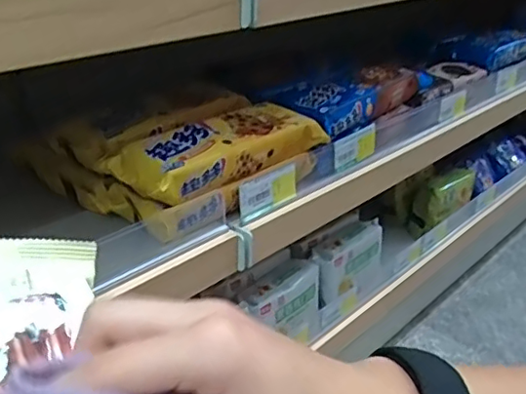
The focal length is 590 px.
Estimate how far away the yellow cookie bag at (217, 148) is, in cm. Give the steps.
Endpoints: (126, 185), (309, 117)
Actual size ≈ 18.8 cm
Size in pixels = √((309 − 126)² + (185 − 117)²) = 195 px
Depth = focal length × actual size ÷ size in pixels = 590 × 18.8 ÷ 195 = 56.9 cm
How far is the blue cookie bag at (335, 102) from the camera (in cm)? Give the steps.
Endpoints: (277, 104), (414, 70)
Actual size ≈ 17.5 cm
Size in pixels = √((414 − 277)² + (104 − 70)²) = 141 px
Depth = focal length × actual size ÷ size in pixels = 590 × 17.5 ÷ 141 = 73.2 cm
